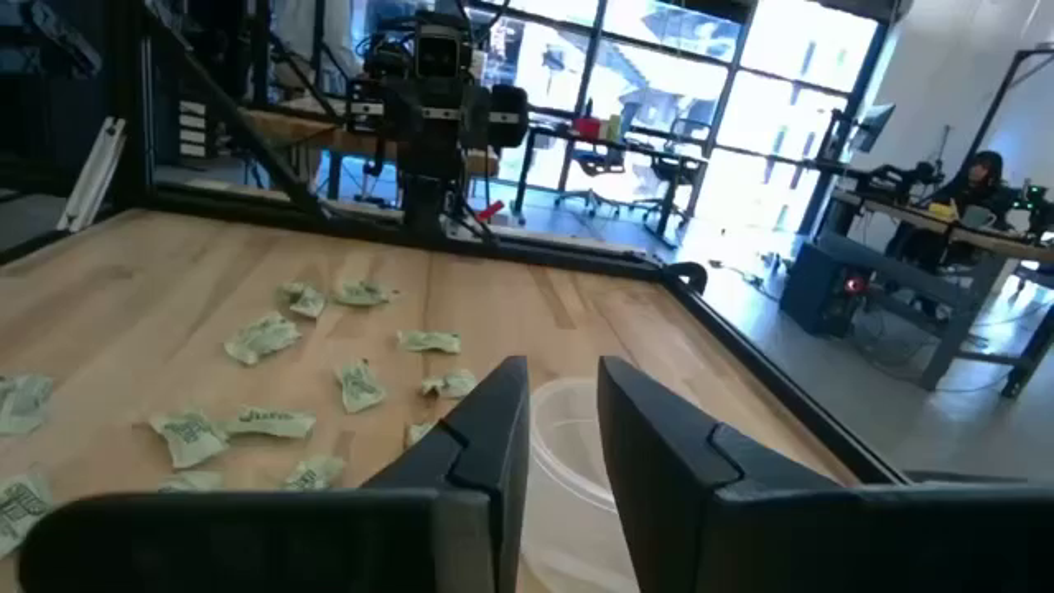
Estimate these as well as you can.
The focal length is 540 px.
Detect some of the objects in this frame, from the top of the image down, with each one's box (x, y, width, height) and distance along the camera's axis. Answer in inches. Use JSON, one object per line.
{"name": "black office chair", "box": [629, 100, 84, 126], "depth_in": 183.0}
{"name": "black office chair", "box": [553, 102, 88, 115], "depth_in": 179.7}
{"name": "computer monitor", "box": [850, 104, 46, 49], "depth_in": 158.2}
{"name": "black desk", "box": [512, 125, 196, 122], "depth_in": 170.5}
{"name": "wooden workbench", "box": [832, 189, 222, 75], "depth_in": 103.6}
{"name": "black desk", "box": [817, 189, 237, 208], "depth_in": 110.3}
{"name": "wooden workbench", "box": [0, 211, 855, 291], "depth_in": 17.2}
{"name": "black equipment box", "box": [779, 242, 92, 96], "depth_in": 132.4}
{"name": "clear plastic container", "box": [520, 379, 117, 214], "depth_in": 9.6}

